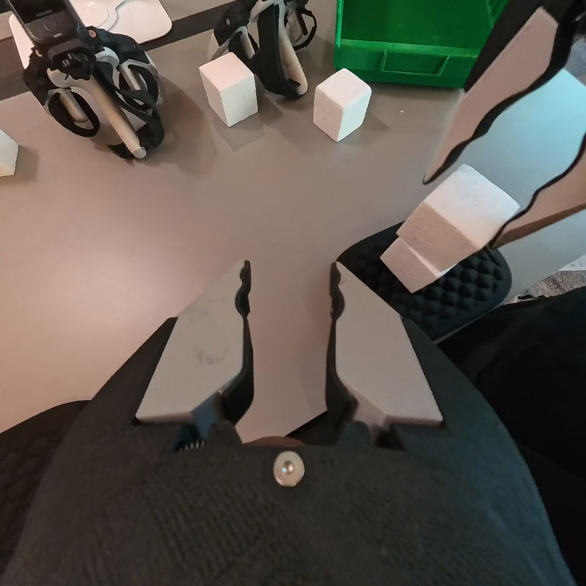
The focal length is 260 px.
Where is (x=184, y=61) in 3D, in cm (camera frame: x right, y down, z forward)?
(-16.4, -34.9, 38.3)

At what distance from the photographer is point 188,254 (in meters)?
0.298

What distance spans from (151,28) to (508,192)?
57.6 centimetres

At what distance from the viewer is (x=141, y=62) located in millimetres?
314

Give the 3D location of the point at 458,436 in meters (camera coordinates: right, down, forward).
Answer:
(0.037, 0.033, 0.060)

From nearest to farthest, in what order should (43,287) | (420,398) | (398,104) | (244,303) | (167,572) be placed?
(167,572)
(420,398)
(244,303)
(43,287)
(398,104)

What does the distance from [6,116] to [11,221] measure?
174 mm

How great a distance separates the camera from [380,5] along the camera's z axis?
0.418 metres

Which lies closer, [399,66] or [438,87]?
[399,66]

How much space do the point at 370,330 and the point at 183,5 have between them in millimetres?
625

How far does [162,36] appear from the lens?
397 millimetres

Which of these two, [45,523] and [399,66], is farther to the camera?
[399,66]

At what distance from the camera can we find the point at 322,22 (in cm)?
40.9

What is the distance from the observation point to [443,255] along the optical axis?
0.200 m

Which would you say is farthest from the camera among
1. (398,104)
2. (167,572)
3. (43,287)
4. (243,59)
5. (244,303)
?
(398,104)

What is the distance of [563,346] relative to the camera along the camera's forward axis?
0.208m

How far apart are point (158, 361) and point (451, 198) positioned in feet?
0.660

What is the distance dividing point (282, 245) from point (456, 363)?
22.3 centimetres

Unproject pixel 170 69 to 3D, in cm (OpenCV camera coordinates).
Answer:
(-18.3, -33.1, 37.7)

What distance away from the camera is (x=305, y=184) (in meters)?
0.326

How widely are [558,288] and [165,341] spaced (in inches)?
61.42

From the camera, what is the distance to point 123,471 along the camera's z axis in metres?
0.053

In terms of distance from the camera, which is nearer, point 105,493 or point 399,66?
point 105,493
